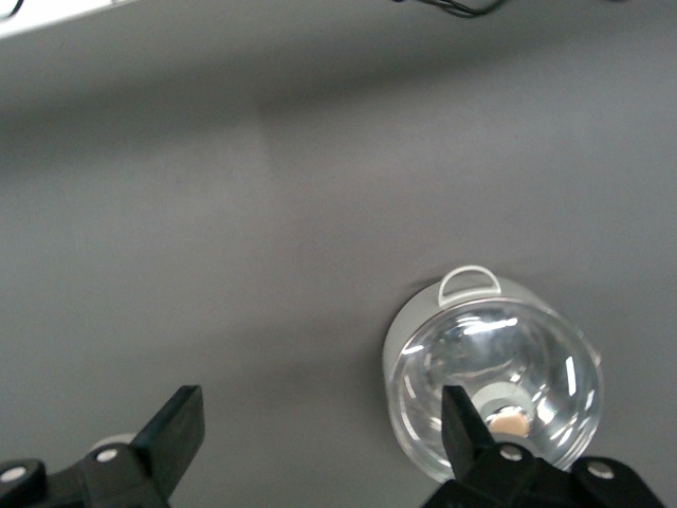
Prompt: The surface at [578, 140] from the grey pot at [492, 370], distance?
Response: I'd say 33.4 cm.

Prompt: the depth at the grey pot at [492, 370]?
Response: Looks like 56.8 cm.

Prompt: depth of the surface at [104, 47]
Response: Somewhere near 57.1 cm.

Prompt: camera to the surface at [175, 47] distance pls
Response: Roughly 56.4 cm from the viewpoint.

Prompt: Give the depth of the surface at [619, 162] relative to the camera.
Response: Around 54.4 cm.

Prompt: Need to know if the surface at [342, 452] is further from the camera than the surface at [578, 140].
Response: Yes.

Prompt: What is the true 3D distance from the surface at [282, 146] to the surface at [650, 104]?
Response: It's about 49.0 cm.

Prompt: Estimate, in the real 3D scene, the distance from the surface at [342, 452] to the surface at [175, 47].
Response: I'd say 64.5 cm.

